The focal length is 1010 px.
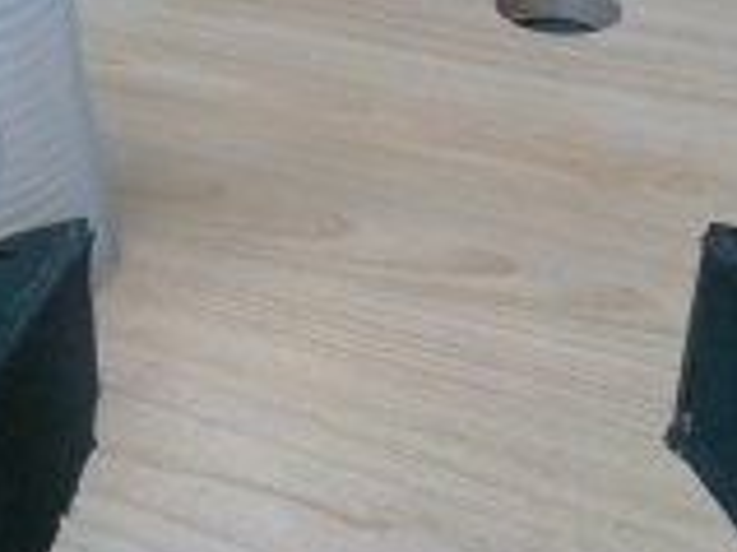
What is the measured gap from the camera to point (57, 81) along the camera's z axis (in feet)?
0.768

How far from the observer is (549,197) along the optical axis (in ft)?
1.024

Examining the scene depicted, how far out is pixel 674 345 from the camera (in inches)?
10.41

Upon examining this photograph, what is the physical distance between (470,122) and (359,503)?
161 millimetres

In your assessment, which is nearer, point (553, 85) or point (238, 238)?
point (238, 238)

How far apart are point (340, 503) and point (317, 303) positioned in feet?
0.216

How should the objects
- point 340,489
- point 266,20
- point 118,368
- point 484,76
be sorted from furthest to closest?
1. point 266,20
2. point 484,76
3. point 118,368
4. point 340,489

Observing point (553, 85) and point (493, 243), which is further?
point (553, 85)

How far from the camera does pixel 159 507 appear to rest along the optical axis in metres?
0.221

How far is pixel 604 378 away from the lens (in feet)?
0.837

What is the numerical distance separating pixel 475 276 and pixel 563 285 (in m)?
0.024

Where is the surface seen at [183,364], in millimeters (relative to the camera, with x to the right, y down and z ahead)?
(-48, 22, 255)

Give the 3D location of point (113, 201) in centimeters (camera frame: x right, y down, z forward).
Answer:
(-7.9, -2.3, 30.7)

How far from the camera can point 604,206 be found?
310mm

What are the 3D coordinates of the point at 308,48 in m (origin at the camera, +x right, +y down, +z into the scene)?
(-0.024, -0.087, 0.383)

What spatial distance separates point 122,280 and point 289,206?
2.23 inches

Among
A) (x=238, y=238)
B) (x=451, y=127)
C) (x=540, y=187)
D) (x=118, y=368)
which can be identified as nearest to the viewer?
(x=118, y=368)

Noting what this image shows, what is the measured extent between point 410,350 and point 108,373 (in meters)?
0.077

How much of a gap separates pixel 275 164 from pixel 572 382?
0.402 ft

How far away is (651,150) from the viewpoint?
332 millimetres

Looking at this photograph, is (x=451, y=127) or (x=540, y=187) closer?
(x=540, y=187)

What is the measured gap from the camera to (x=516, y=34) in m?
0.392

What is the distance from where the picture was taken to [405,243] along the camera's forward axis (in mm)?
294
